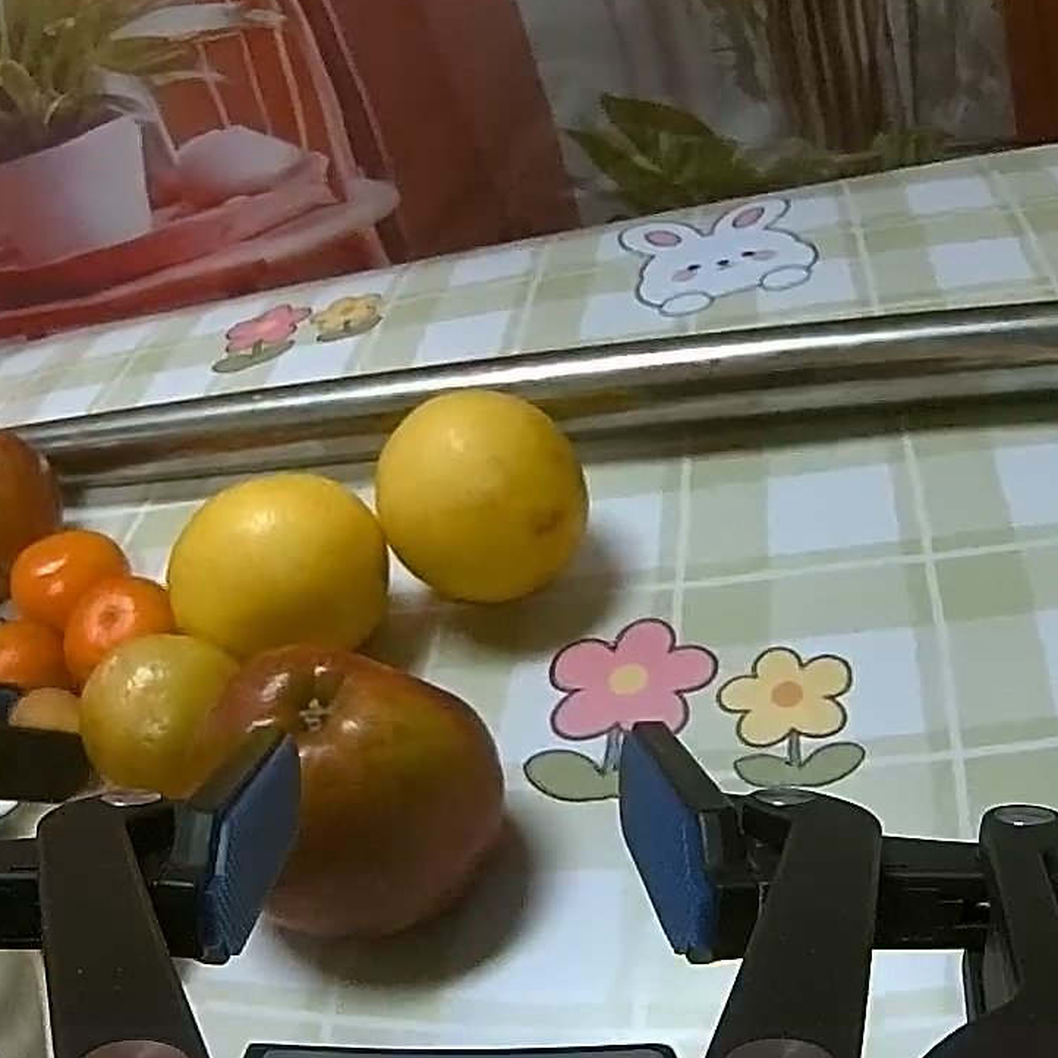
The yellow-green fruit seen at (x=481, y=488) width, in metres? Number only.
0.053
